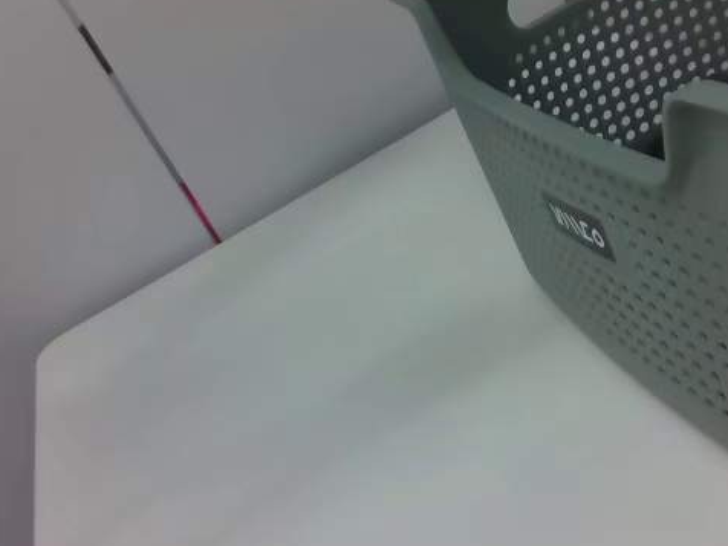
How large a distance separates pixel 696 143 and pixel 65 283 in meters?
0.67

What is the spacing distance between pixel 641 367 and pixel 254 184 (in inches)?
19.59

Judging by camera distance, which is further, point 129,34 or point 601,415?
point 129,34

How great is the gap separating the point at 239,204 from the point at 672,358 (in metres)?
0.54

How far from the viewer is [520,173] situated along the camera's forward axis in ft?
1.46

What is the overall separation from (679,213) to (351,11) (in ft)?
1.83

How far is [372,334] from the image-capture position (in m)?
0.60

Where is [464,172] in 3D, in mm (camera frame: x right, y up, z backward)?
(79, 80, -734)

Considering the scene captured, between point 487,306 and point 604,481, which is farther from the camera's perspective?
point 487,306

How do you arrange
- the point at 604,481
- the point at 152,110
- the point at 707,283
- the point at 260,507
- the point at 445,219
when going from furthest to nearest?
1. the point at 152,110
2. the point at 445,219
3. the point at 260,507
4. the point at 604,481
5. the point at 707,283

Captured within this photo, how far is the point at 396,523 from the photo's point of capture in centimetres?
45.3

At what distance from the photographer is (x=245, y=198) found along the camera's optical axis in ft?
2.79

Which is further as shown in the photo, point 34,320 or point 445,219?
point 34,320

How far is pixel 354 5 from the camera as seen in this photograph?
2.658 feet

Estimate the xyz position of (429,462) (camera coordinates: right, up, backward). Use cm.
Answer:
(3.4, -9.9, -47.8)

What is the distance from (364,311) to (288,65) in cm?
28.3

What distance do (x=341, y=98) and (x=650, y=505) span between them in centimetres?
53.7

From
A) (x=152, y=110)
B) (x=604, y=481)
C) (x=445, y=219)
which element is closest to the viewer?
(x=604, y=481)

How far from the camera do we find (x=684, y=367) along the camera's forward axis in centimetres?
37.5

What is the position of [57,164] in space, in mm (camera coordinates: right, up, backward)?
(-255, 90, -788)

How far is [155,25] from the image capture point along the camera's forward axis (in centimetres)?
76.7

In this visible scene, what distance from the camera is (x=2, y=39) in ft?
2.42

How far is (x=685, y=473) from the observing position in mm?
397
